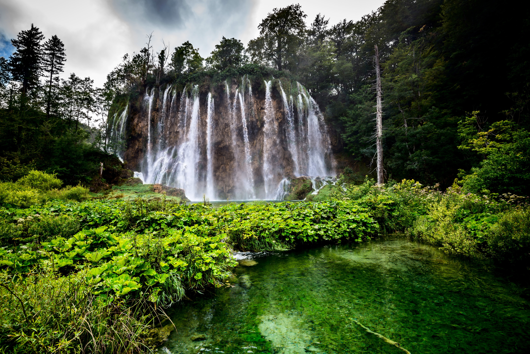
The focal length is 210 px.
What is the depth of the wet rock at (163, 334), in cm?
219.5
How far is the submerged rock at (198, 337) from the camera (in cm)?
220.1
